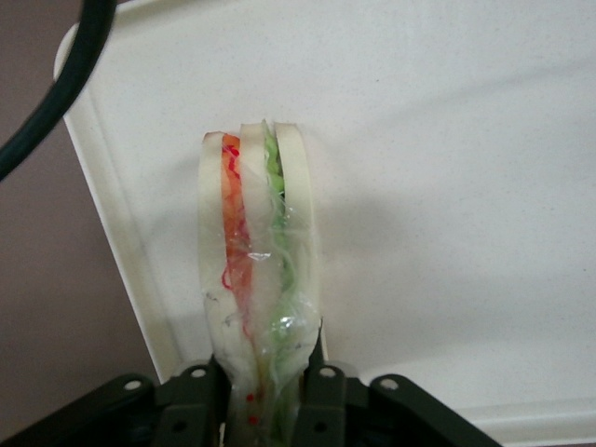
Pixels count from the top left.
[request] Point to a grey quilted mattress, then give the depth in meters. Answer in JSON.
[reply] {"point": null, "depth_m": null}
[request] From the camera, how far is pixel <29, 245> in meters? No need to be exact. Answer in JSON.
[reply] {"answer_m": 0.22}
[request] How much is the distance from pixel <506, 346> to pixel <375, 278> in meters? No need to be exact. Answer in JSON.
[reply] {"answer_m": 0.08}
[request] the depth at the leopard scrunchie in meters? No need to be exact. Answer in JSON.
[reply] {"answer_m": null}
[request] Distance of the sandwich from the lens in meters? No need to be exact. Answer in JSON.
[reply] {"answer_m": 0.13}
